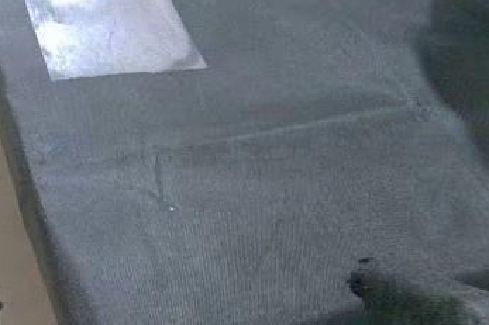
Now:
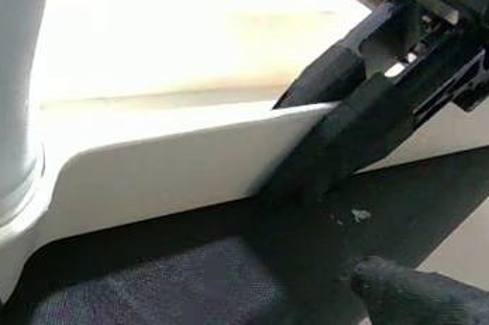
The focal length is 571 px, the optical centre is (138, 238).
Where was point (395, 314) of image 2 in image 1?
on the gripper
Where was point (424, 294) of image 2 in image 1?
on the gripper
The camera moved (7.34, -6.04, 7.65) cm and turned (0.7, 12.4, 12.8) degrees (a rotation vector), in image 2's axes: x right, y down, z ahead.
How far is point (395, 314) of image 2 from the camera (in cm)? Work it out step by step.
Same point in image 1: it moves with the camera, so can't triangulate
Depth by eye ≈ 9.0 cm
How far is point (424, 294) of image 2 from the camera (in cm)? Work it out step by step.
Same point in image 1: it moves with the camera, so can't triangulate
Depth by eye ≈ 8.4 cm
